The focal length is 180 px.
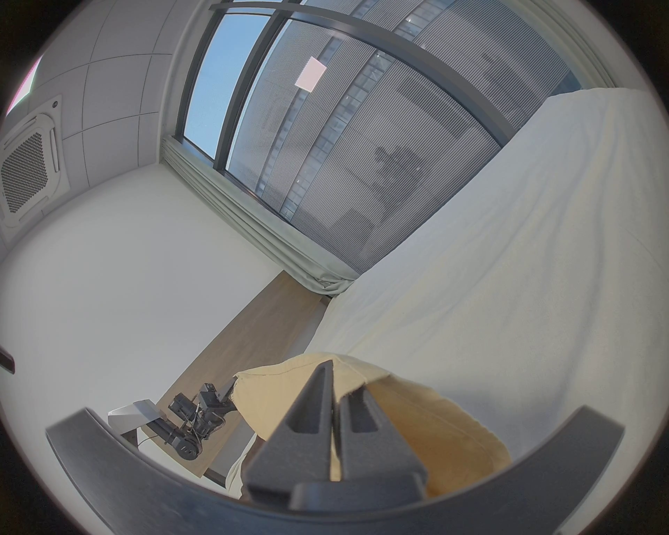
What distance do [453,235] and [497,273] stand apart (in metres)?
0.290

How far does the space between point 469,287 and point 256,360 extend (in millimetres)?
1088

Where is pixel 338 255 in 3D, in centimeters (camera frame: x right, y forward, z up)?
(1.9, 142.7, 9.7)

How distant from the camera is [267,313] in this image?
3.791 ft

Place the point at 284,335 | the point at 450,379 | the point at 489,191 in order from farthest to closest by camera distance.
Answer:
1. the point at 284,335
2. the point at 489,191
3. the point at 450,379

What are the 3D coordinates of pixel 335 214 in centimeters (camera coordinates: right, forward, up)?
(-0.7, 126.2, 37.5)

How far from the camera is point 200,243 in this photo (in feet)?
4.002

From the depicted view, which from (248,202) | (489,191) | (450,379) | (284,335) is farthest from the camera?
(248,202)

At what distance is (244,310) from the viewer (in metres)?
1.094

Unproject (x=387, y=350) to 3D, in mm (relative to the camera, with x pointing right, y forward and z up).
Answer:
(135, 445, -218)

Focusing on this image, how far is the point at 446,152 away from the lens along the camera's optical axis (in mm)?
803

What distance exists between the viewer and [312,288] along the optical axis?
1.369 metres

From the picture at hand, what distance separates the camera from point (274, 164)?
120.7 cm

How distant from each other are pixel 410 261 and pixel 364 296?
30.5 centimetres

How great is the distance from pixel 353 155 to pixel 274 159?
0.596 metres

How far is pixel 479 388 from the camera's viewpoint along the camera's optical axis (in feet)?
0.610

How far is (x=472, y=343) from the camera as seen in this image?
0.249m

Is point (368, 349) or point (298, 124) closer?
point (368, 349)

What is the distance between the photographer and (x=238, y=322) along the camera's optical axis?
1030 mm

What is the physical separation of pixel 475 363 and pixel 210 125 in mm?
2227

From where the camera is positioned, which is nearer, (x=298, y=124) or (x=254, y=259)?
(x=298, y=124)

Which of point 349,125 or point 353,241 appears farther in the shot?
point 353,241

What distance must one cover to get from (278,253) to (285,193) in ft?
1.523
